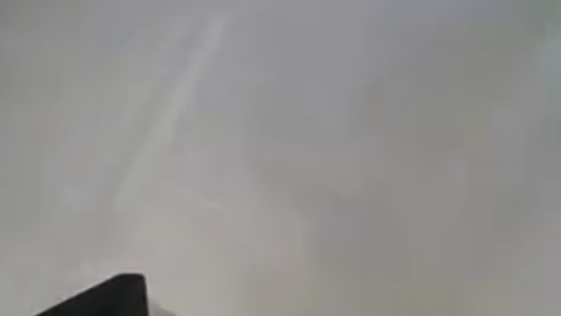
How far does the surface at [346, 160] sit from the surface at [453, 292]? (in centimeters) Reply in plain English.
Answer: The surface at [346, 160] lies at a distance from the surface at [453, 292] of about 8.7 centimetres.
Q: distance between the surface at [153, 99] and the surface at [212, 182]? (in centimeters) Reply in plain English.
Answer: The straight-line distance between the surface at [153, 99] and the surface at [212, 182] is 6.1 centimetres.
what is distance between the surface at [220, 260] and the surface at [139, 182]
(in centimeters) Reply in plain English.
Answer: Measured in 3D, the distance from the surface at [220, 260] to the surface at [139, 182] is 5.7 centimetres.
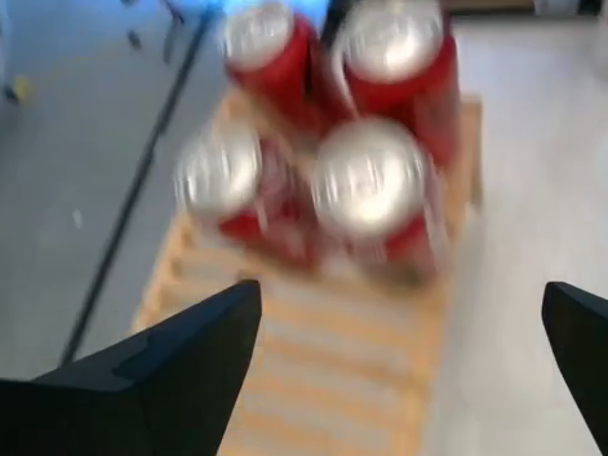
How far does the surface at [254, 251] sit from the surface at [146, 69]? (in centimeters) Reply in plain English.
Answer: The surface at [254, 251] lies at a distance from the surface at [146, 69] of about 227.2 centimetres.
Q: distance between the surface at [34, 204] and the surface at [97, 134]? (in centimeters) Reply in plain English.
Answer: The straight-line distance between the surface at [34, 204] and the surface at [97, 134] is 45.5 centimetres.
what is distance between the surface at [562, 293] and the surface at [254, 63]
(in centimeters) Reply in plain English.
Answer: Measured in 3D, the distance from the surface at [562, 293] to the surface at [254, 63] is 21.6 centimetres.
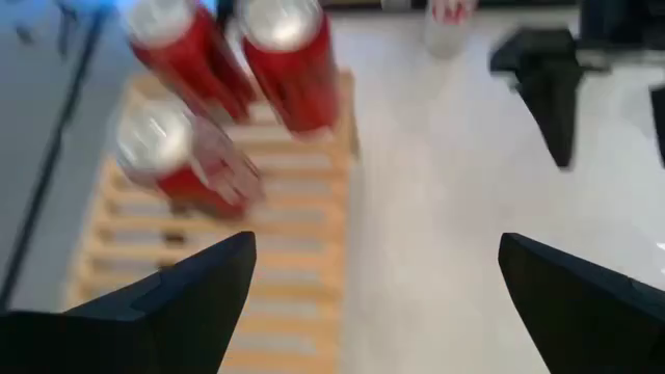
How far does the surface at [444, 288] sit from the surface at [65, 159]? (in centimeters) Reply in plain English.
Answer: The surface at [444, 288] lies at a distance from the surface at [65, 159] of about 186.9 centimetres.
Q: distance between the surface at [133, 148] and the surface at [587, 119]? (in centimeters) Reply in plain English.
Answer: The straight-line distance between the surface at [133, 148] and the surface at [587, 119] is 55.6 centimetres.
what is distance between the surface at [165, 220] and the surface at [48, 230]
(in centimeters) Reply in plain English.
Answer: Measured in 3D, the distance from the surface at [165, 220] to the surface at [48, 230] is 162.1 centimetres.
